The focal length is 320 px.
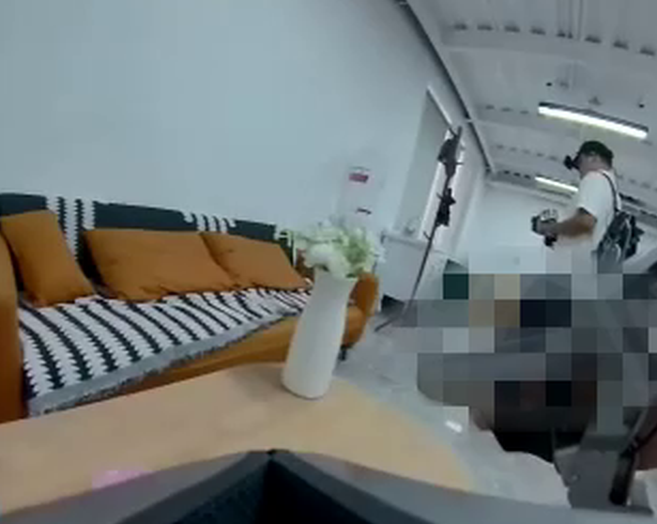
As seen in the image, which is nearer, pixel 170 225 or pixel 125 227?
pixel 125 227

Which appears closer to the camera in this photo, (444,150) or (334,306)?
(334,306)

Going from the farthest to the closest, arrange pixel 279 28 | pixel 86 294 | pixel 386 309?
pixel 386 309 → pixel 279 28 → pixel 86 294

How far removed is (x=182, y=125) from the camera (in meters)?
1.258

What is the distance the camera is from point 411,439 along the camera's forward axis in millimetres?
522

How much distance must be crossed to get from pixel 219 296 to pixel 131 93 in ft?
2.843

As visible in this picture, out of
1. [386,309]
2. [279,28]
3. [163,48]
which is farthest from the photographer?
[386,309]

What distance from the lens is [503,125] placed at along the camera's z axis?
165.40 inches

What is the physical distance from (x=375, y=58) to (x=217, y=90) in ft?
4.875

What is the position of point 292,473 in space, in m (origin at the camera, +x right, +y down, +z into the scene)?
(-0.009, 0.064, 0.085)

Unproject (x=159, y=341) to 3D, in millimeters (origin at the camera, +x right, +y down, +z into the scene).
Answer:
(-435, 203, 741)

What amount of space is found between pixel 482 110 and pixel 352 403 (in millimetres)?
4887

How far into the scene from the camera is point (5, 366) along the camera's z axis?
0.408 meters

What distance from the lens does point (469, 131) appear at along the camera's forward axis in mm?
4748

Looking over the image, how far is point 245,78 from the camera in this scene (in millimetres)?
1447

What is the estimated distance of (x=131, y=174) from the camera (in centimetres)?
112.5

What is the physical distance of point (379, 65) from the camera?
2.375m

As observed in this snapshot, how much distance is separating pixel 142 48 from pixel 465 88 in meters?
3.870

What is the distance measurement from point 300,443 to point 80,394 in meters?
0.510

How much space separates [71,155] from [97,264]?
1.393 ft

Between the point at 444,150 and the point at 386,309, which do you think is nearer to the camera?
the point at 444,150

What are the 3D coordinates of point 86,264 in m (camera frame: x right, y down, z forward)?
(-0.863, -0.011, 0.959)

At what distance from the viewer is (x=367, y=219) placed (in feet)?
7.481
